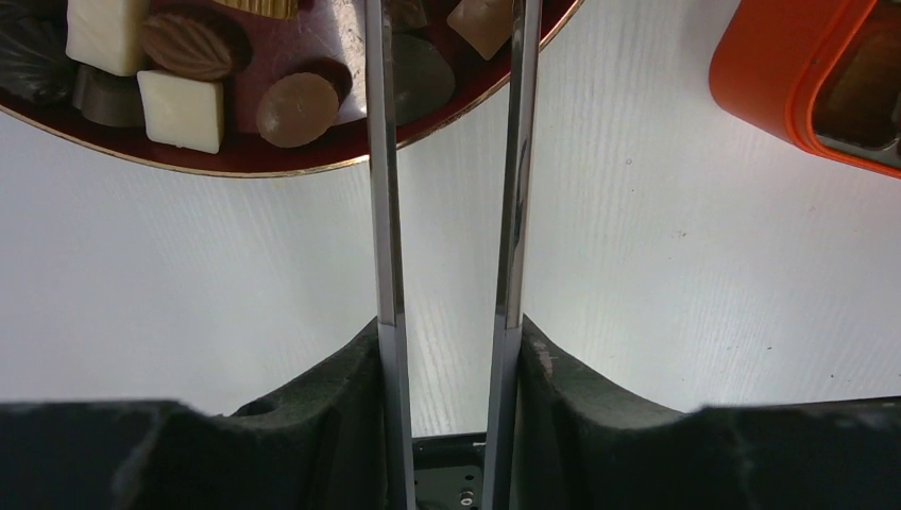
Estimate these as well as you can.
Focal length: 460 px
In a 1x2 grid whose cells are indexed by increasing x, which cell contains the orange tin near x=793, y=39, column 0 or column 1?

column 1

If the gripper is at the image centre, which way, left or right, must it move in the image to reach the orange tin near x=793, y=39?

right

